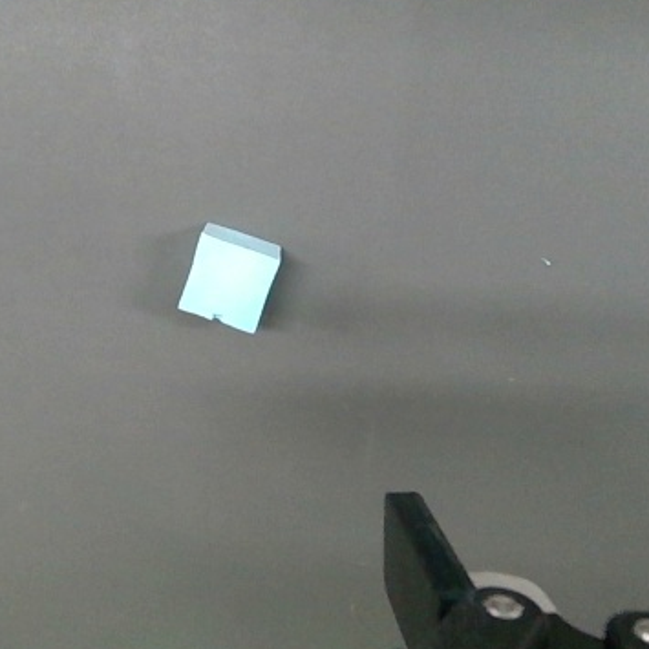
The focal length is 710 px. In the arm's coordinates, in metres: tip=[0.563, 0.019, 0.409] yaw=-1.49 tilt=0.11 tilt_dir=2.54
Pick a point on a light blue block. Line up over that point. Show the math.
Light blue block: pixel (233, 269)
Spot straight below the gripper: (245, 272)
Offset right in the image ≈ -0.009 m
Offset up in the image ≈ 0.002 m
Image right, in the arm's axes = (cos(yaw), sin(yaw)) = (cos(-1.49), sin(-1.49)) = (0.081, -0.997)
Image up, in the arm's axes = (-sin(yaw), cos(yaw)) = (0.997, 0.081)
Move = offset right · image right + offset up · image up = -0.009 · (0.081, -0.997) + 0.002 · (0.997, 0.081) = (0.001, 0.009) m
Goal = tip + move = (0.563, 0.019) + (0.001, 0.009) = (0.564, 0.028) m
Distance to move = √(0.001² + 0.009²) = 0.009 m
Already lined up (within 0.02 m)? 0.009 < 0.02, so yes
